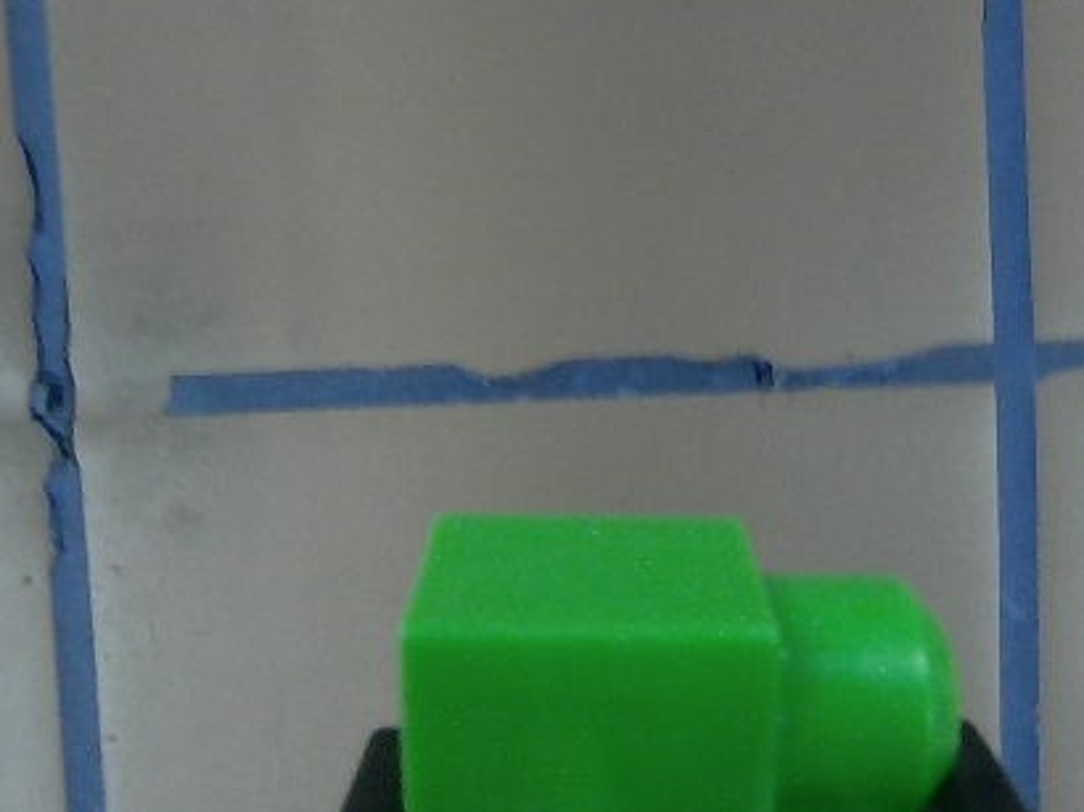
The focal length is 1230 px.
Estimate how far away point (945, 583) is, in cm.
31.0
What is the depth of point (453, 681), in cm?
12.6
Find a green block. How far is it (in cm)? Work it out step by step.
Pixel: (633, 720)
Edge pixels: (403, 747), (953, 747)
Span in pixels = 953 - 403 = 550 px
Real span ≈ 6.1 cm
Depth = focal length * real span / span in pixels = 1230 * 6.1 / 550 = 13.6 cm
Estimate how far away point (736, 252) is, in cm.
30.4
